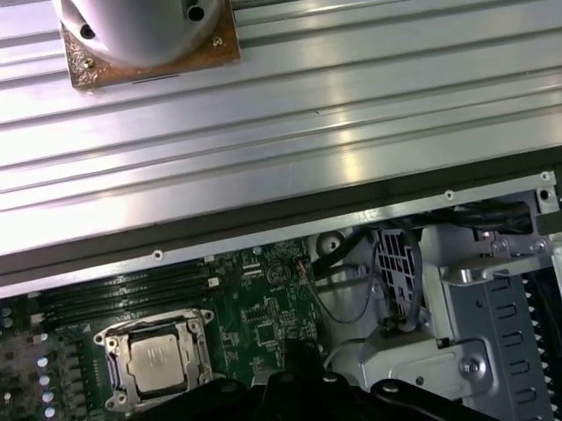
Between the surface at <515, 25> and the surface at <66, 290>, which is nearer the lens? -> The surface at <66, 290>.
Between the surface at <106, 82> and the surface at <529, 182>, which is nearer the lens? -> The surface at <529, 182>.
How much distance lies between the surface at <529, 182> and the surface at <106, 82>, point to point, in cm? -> 34.1 cm.
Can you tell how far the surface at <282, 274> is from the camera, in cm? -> 30.0 cm.
